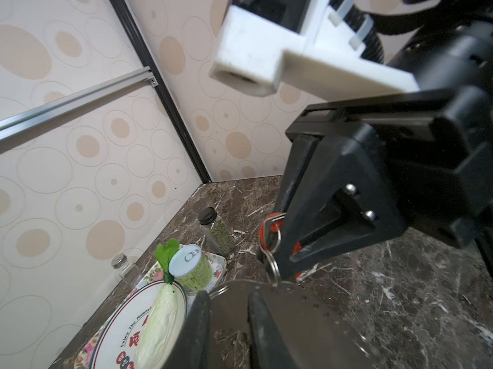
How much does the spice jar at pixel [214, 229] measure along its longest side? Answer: Approximately 115 mm.
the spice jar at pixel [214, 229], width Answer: Approximately 49 mm.
